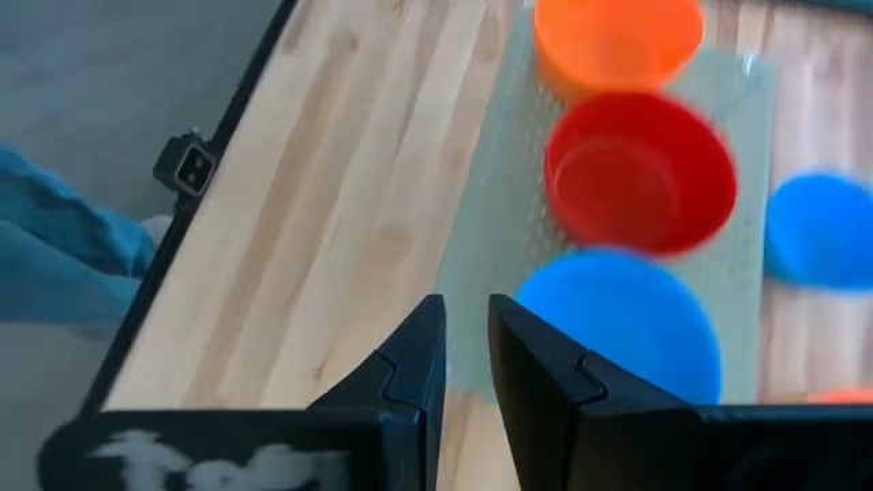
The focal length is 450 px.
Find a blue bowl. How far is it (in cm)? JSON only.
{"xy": [602, 293], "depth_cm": 27.2}
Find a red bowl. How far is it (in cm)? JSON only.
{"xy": [641, 171], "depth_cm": 32.3}
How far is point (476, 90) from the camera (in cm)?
51.4
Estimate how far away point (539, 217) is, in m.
0.324
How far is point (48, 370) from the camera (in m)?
1.201
